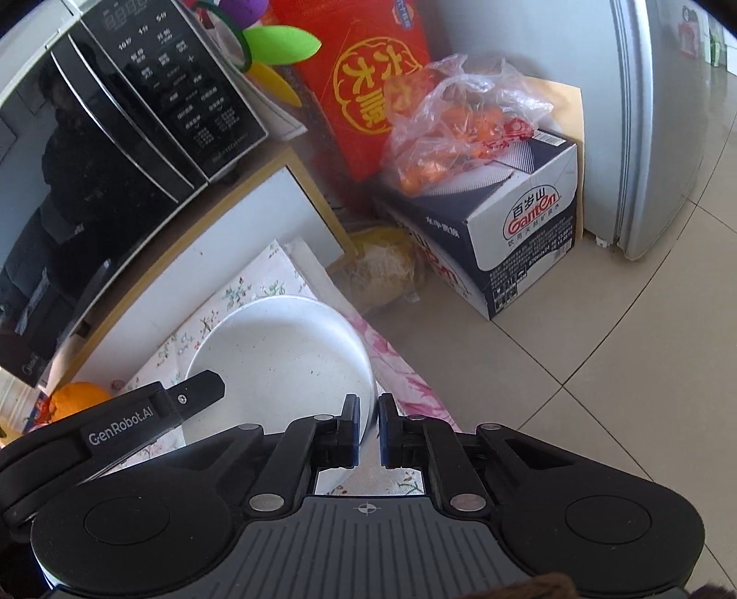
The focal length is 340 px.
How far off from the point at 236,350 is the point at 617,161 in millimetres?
546

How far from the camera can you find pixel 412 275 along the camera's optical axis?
2.032 ft

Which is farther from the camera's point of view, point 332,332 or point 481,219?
point 481,219

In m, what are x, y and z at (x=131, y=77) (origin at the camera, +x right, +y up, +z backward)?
(-0.204, 0.208, -0.186)

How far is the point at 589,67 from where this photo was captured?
0.955 feet

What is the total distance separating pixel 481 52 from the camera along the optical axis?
407 millimetres

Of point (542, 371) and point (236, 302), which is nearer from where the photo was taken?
point (236, 302)

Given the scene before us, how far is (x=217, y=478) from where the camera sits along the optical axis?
0.199 feet

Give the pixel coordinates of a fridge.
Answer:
(663,115)

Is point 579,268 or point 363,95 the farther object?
point 579,268

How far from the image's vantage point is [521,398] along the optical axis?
480 mm

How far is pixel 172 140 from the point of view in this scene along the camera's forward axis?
0.804ft

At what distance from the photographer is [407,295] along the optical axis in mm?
641

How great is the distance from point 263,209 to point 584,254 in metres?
0.560

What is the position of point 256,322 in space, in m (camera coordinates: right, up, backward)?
(-0.058, -0.002, -0.173)

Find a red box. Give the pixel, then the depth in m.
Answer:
(368, 83), 0.423 m

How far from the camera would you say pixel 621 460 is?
0.362 m

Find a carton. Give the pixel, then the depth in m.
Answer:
(506, 230), 0.436 m

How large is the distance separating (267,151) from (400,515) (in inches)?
16.26

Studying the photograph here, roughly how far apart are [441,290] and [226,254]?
39.9cm
